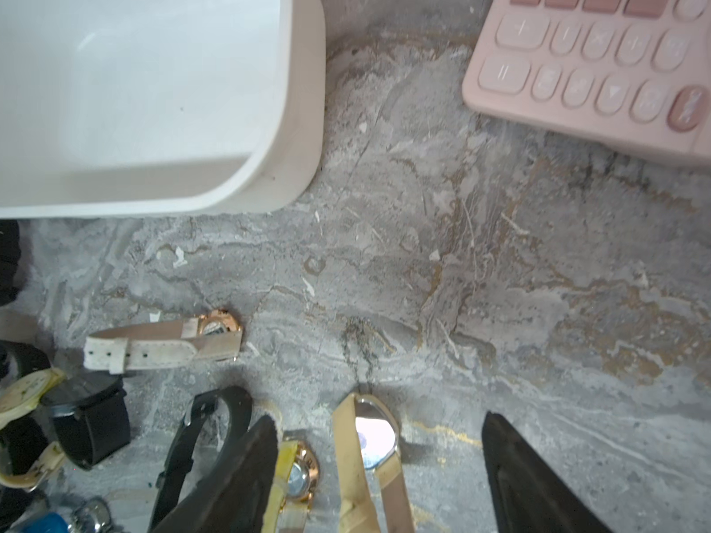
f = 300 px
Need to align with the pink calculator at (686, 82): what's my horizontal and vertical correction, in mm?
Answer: right 128 / up 95
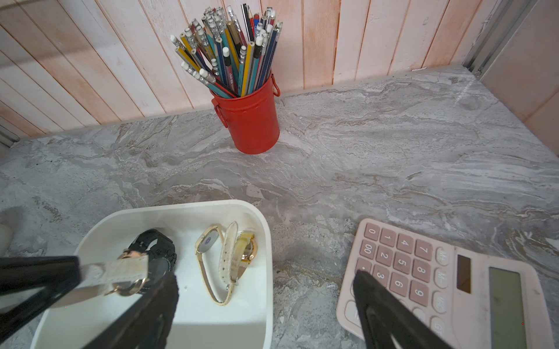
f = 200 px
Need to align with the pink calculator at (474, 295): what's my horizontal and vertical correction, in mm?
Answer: right 194 / down 91
